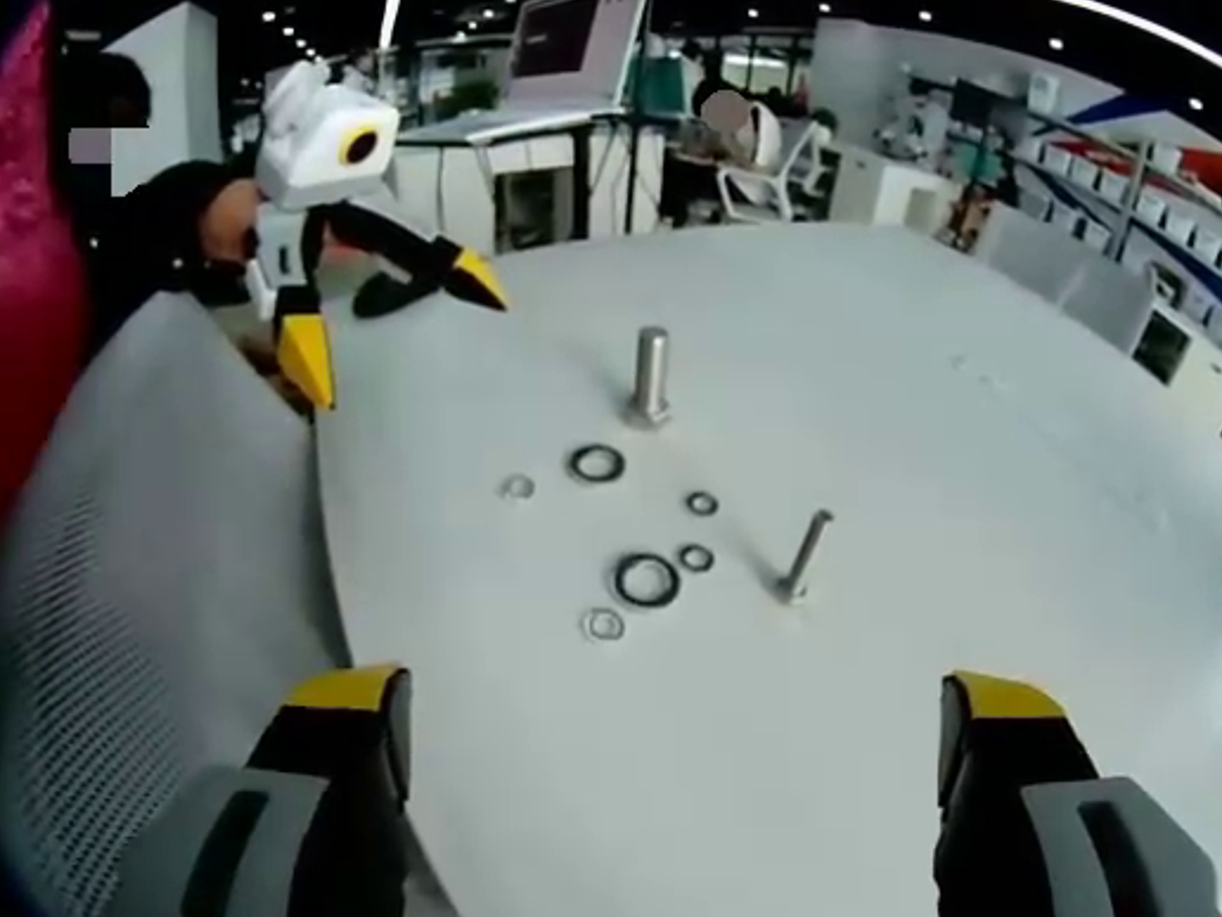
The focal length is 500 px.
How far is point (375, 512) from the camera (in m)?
0.26
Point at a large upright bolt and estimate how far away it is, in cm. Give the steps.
Position in the image: (652, 377)
Edges: (648, 325), (648, 425)
Size in pixels = 425 − 325 = 100 px
Physical size ≈ 6.6 cm
Distance = focal length × physical size / size in pixels = 500 × 6.6 / 100 = 33.0 cm
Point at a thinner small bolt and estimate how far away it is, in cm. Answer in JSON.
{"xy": [801, 558], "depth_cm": 22.3}
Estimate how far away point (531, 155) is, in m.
1.65
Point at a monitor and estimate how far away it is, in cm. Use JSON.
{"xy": [590, 36], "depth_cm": 56.8}
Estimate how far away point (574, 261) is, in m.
0.57
